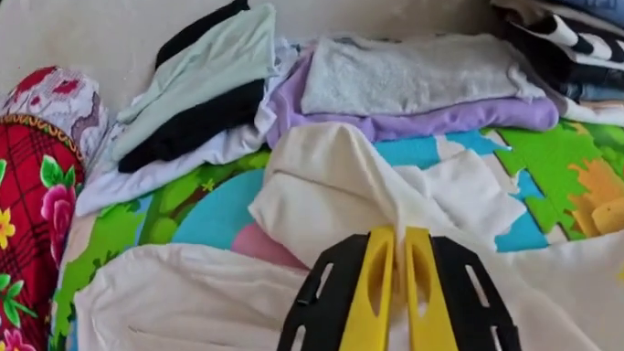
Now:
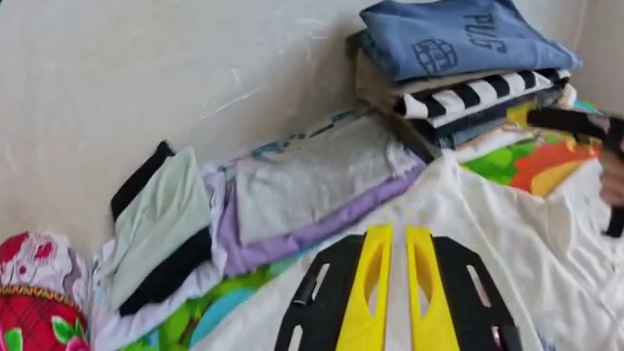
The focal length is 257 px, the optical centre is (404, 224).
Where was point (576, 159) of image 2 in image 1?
out of view
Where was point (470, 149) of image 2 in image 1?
[591, 111]
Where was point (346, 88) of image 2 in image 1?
[463, 8]
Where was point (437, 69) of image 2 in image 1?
[595, 3]
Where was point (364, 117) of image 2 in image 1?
[483, 34]
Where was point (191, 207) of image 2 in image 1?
[252, 54]
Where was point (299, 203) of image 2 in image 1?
[388, 89]
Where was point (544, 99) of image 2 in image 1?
out of view
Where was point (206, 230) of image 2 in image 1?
[259, 83]
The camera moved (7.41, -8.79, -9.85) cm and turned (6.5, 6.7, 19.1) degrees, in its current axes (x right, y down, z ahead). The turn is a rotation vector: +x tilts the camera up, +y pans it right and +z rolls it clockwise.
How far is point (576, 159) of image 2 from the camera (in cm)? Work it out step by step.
In image 1: out of view, so can't triangulate
Depth by eye ≈ 50.1 cm
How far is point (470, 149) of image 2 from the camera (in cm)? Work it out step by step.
In image 1: (591, 111)
Lens distortion: too large to triangulate
Depth by eye ≈ 51.1 cm
